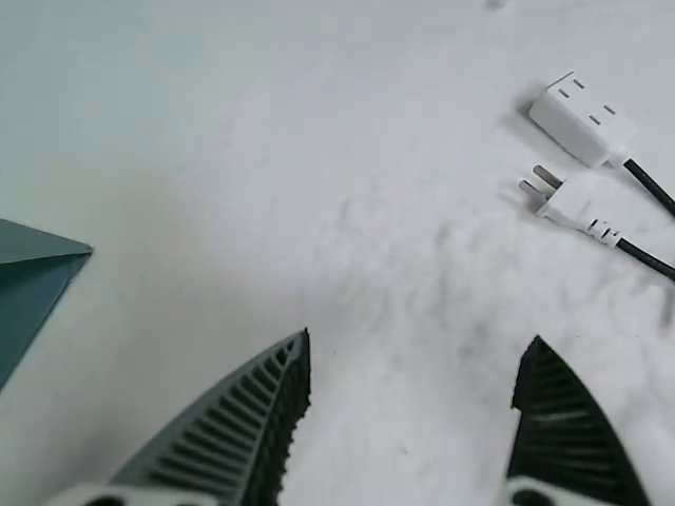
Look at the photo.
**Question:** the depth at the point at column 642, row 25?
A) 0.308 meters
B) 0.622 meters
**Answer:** A

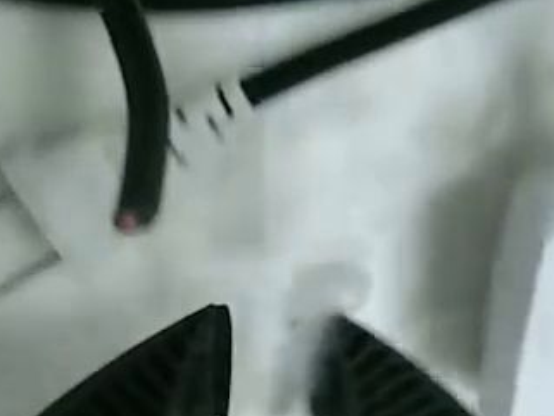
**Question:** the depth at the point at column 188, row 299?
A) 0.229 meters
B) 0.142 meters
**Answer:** B

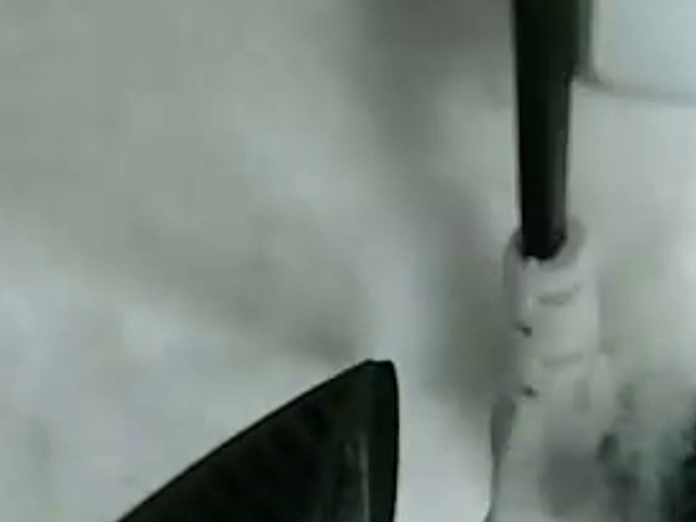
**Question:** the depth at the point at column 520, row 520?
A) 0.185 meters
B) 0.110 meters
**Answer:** B

